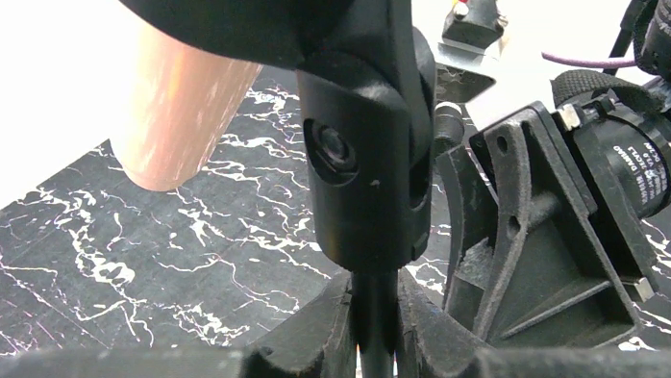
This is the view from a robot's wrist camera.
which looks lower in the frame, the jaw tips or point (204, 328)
Point (204, 328).
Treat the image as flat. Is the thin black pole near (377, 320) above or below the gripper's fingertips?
Below.
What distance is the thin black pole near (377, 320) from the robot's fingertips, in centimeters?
4.4 cm.
